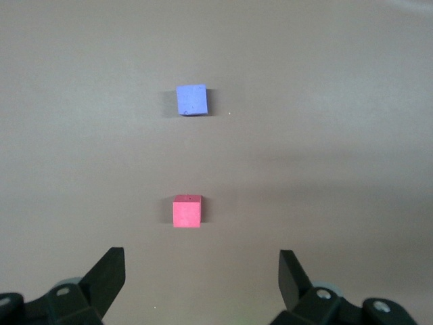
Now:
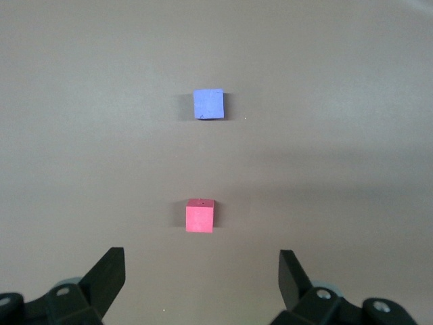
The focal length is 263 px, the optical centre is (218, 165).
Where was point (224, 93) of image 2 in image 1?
[208, 89]
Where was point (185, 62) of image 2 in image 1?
[168, 59]
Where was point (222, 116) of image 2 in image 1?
[205, 111]
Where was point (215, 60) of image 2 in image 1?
[198, 56]
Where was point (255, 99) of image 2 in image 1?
[238, 94]
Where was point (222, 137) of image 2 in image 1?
[207, 133]
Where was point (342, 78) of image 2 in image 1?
[323, 72]
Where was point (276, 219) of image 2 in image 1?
[263, 212]
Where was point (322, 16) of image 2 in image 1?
[301, 11]
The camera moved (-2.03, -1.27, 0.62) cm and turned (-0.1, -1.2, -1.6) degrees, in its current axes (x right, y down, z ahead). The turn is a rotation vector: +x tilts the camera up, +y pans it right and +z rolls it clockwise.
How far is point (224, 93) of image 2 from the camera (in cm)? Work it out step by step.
In image 1: (208, 89)
Lens distortion: small
Without the rotation = (208, 89) rotated by (0.1, 1.2, 1.6) degrees = (216, 88)
Shift in x = 216 - 224 = -8 px, too small to triangulate
Depth by eye: about 59.7 cm
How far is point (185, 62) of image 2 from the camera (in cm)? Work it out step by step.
In image 1: (168, 59)
Lens distortion: small
Without the rotation = (168, 59) rotated by (0.1, 1.2, 1.6) degrees = (177, 58)
Shift in x = 177 - 185 = -8 px, too small to triangulate
Depth by eye: about 58.6 cm
